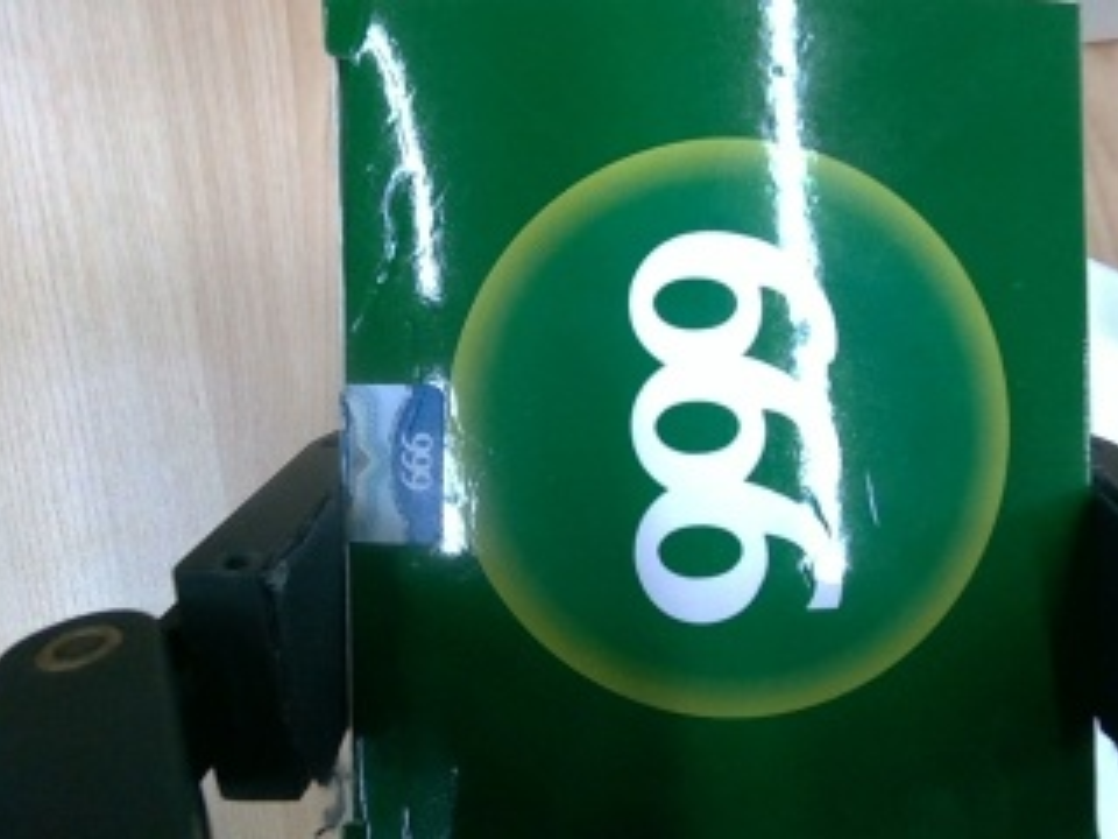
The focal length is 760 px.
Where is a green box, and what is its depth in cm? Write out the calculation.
Pixel: (717, 246)
Edges: (347, 424), (1084, 411)
Span in the image = sqrt((1084 - 347)^2 + (424 - 411)^2) = 737 px
Actual span ≈ 7.7 cm
Depth = focal length * actual span / span in the image = 760 * 7.7 / 737 = 7.9 cm
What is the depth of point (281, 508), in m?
0.074
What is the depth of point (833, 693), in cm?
7.8
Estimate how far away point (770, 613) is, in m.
0.078
